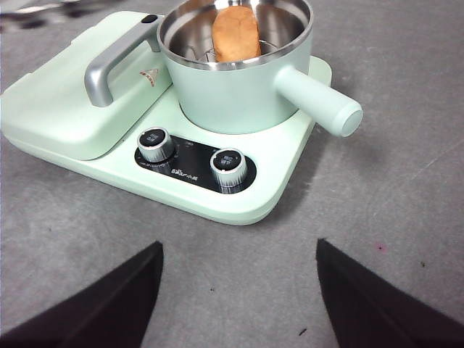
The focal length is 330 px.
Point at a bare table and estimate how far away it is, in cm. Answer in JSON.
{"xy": [406, 218], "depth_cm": 32.6}
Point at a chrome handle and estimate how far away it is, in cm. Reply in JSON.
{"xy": [109, 56], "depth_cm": 34.4}
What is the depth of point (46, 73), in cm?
41.5
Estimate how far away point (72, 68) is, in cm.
41.3
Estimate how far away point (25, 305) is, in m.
0.314
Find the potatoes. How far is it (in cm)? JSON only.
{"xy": [235, 32], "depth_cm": 32.8}
